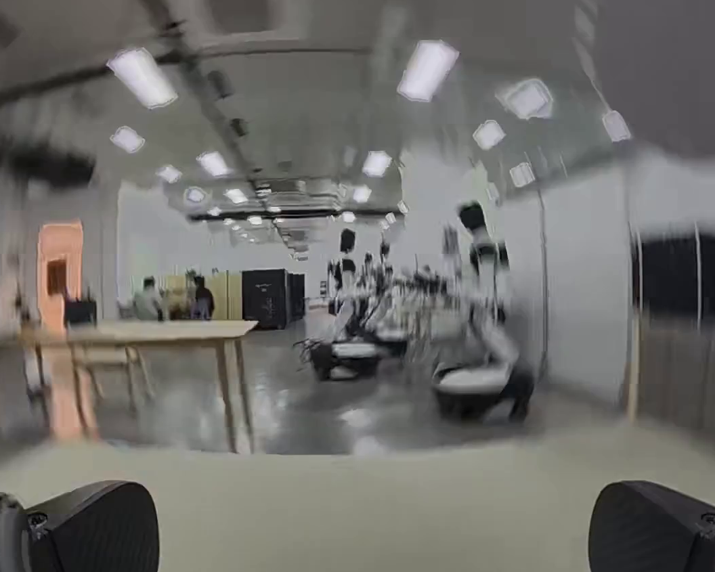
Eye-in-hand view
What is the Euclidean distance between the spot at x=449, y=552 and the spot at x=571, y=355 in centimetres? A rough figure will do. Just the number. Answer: 286
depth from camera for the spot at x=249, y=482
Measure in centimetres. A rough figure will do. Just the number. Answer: 86
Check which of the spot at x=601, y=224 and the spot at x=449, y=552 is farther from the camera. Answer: spot at x=601, y=224
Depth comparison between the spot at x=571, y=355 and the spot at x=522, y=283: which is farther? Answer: spot at x=522, y=283
